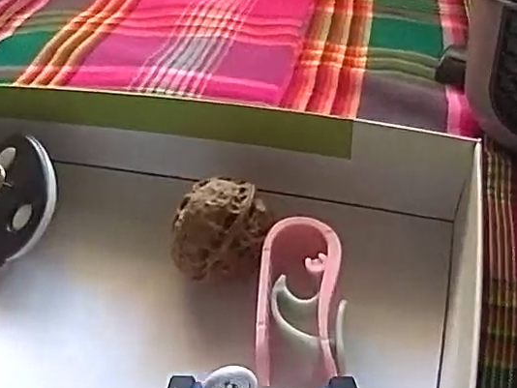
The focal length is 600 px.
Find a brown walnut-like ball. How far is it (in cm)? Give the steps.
Location: (224, 223)
Edge pixels: (202, 280), (238, 181)
Apparent size = √((238 − 202)² + (280 − 181)²) = 105 px
Physical size ≈ 2.9 cm
Distance = focal length × physical size ÷ apparent size = 600 × 2.9 ÷ 105 = 16.6 cm
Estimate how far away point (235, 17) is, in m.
0.286
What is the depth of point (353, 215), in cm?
18.8
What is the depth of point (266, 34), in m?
0.274
